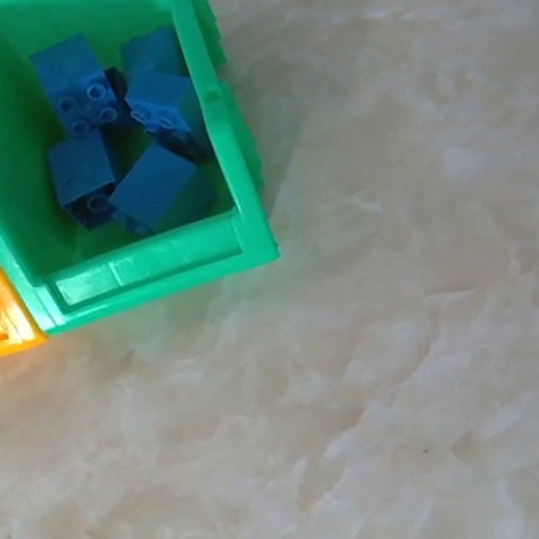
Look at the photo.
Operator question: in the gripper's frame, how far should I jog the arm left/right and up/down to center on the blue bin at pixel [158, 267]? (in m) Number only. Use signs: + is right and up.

[-0.051, -0.055]

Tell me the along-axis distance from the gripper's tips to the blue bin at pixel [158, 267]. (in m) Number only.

0.195

